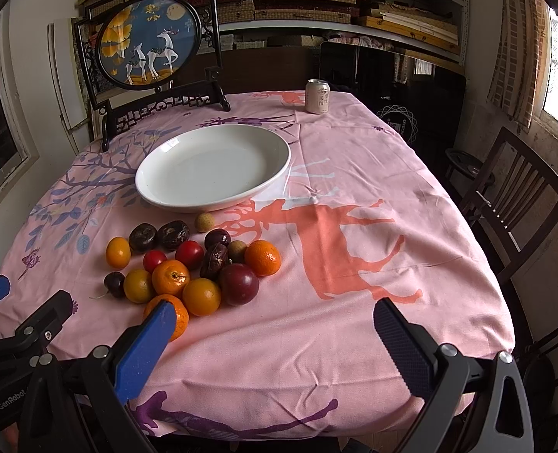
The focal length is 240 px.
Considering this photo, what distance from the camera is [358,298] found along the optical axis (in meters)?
0.22

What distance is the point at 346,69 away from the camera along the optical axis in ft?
3.44

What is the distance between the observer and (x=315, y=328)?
0.652ft

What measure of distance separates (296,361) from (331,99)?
747 millimetres

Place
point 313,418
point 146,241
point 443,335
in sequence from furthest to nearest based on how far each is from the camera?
point 146,241, point 443,335, point 313,418

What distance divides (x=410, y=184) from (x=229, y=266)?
1.043 ft

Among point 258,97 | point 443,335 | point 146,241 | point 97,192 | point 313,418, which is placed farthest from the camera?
point 258,97

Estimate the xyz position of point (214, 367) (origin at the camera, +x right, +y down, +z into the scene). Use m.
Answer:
(-0.054, 0.118, 0.168)

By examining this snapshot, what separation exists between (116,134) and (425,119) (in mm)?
1571

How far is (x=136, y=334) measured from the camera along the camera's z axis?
71 mm

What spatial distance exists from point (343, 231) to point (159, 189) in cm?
28.4

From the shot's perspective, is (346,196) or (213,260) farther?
(346,196)

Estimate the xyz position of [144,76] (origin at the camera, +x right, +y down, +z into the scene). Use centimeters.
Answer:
(-37.6, -42.9, 49.2)

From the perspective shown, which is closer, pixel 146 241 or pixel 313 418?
pixel 313 418

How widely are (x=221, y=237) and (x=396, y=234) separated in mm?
211

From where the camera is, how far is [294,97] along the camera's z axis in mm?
699

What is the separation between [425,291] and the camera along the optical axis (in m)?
0.22

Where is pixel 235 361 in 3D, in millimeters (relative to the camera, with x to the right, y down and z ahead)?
(-36, 112, 173)

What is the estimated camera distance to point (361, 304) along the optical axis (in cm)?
21.3

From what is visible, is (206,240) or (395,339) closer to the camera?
(395,339)

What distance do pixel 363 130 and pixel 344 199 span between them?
0.870 feet

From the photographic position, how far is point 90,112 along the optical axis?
3.652 ft

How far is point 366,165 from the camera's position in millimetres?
391
